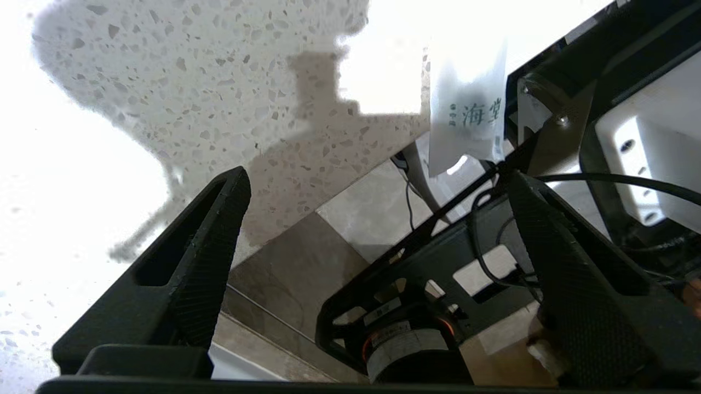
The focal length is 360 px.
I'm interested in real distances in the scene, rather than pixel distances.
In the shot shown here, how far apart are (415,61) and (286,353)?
650 millimetres

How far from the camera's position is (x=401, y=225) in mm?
1382

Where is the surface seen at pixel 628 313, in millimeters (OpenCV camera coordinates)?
(57, 24, 72)

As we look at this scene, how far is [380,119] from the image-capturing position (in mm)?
156

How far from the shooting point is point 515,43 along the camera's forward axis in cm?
14.6

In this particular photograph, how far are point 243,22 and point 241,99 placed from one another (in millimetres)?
28

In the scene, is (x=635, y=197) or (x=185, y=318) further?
(x=635, y=197)

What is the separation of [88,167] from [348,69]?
115 millimetres

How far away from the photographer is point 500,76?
0.447 feet

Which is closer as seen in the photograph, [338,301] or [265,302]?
[338,301]

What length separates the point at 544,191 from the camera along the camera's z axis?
0.368 ft

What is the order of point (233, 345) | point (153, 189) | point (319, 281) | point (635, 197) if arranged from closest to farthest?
point (153, 189)
point (635, 197)
point (233, 345)
point (319, 281)

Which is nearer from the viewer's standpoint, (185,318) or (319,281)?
(185,318)

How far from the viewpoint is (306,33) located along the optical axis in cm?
13.2

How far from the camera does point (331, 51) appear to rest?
0.137m

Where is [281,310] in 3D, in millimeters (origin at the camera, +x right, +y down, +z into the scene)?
(-143, 232, 736)

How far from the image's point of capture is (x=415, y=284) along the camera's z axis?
325 mm

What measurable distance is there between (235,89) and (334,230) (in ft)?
3.955

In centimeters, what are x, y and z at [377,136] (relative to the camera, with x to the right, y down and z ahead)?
(1.2, -2.8, 16.0)

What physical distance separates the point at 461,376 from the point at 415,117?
0.232m

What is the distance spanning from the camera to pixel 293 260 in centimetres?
92.0

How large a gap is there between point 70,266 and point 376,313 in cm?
23.6

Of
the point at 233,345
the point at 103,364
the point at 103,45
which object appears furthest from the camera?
the point at 233,345
